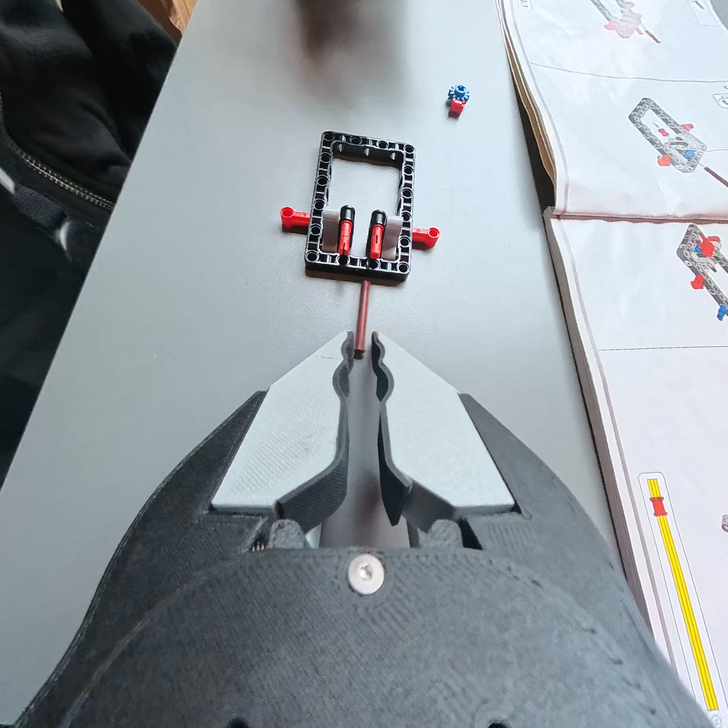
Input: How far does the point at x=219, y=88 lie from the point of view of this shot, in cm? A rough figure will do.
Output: Its depth is about 19 centimetres.
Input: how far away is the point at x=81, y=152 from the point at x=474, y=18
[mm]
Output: They're about 286 millimetres apart.
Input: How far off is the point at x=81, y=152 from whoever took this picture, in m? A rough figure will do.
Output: Looks like 0.17 metres.
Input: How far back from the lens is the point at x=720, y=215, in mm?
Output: 191 millimetres.
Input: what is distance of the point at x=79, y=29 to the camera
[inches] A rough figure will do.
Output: Maybe 7 inches.
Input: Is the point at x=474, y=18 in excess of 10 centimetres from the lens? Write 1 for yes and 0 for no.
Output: 1
